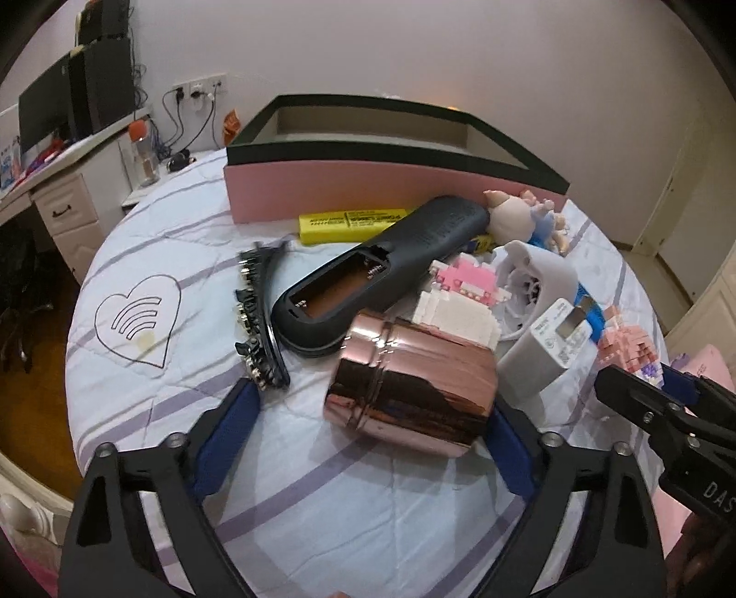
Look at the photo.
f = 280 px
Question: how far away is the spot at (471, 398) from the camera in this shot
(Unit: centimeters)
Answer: Around 8.1 cm.

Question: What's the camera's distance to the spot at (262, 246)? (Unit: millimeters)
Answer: Around 167 mm.

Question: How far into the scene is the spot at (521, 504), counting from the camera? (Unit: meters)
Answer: Around 0.083 m.

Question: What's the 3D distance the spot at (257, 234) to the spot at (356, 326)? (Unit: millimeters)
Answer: Around 125 mm.

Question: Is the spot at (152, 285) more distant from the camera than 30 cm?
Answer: No.

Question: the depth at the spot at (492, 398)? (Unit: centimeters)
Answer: Around 8.2 cm.

